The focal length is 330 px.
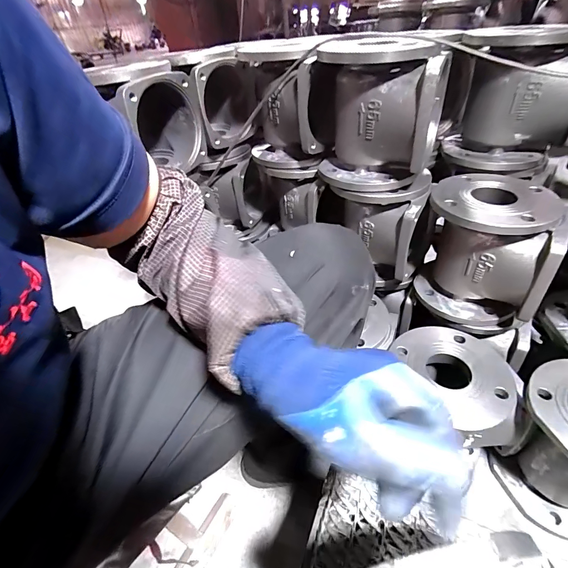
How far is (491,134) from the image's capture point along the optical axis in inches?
22.53

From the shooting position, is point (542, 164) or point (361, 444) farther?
point (542, 164)

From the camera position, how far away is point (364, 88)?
471mm

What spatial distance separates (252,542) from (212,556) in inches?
2.41

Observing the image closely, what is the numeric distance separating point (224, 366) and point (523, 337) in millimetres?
550

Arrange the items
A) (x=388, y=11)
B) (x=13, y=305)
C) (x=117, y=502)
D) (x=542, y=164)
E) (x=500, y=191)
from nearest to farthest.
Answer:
(x=13, y=305) → (x=117, y=502) → (x=500, y=191) → (x=542, y=164) → (x=388, y=11)

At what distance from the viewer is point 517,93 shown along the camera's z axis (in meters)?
0.502

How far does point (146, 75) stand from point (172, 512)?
0.562 metres

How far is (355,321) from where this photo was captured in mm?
324

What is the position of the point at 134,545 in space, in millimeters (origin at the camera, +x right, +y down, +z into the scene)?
(-152, 268, 353)

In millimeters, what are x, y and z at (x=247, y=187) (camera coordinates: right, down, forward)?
(-93, -249, 859)

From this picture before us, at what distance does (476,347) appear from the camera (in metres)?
0.541

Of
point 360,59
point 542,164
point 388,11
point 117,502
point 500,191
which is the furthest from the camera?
point 388,11

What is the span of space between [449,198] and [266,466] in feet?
1.717

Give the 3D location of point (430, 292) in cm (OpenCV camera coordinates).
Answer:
(27.3, 1.5, 61.6)

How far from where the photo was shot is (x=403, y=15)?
3.593ft

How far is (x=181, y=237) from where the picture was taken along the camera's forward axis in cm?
28.6

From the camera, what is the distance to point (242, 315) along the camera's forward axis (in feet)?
0.739

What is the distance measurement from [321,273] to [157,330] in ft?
0.551

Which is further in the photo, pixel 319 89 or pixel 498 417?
pixel 319 89

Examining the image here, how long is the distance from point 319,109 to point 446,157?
248 millimetres

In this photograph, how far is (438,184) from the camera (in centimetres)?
57.1

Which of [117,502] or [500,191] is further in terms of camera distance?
[500,191]
